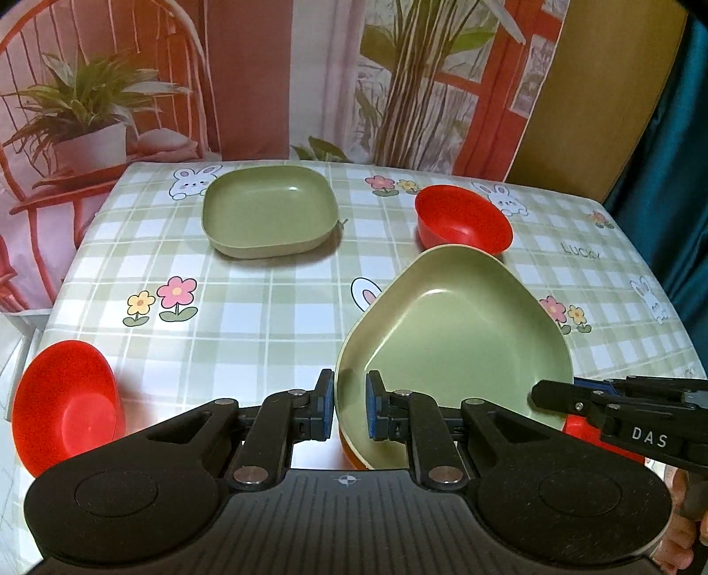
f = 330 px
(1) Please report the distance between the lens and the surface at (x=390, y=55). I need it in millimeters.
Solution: 361
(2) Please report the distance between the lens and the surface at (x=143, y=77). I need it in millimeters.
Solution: 310
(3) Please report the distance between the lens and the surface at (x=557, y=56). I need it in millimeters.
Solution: 343
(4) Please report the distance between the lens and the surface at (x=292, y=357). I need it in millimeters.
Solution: 268
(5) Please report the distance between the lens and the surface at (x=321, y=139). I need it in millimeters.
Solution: 478
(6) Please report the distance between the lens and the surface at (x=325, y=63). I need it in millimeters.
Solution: 364
